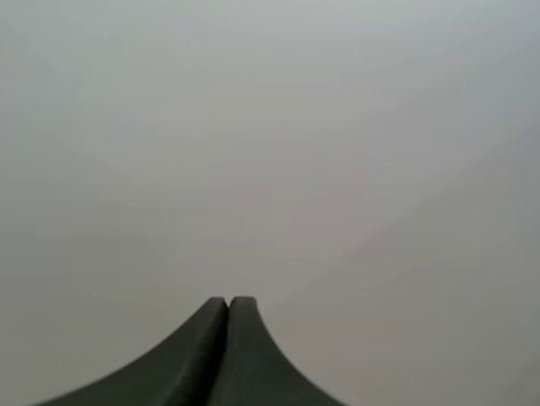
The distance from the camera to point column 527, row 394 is 395 mm.
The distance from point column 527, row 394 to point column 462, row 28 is 350 mm.
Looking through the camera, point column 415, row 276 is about 359 mm away.
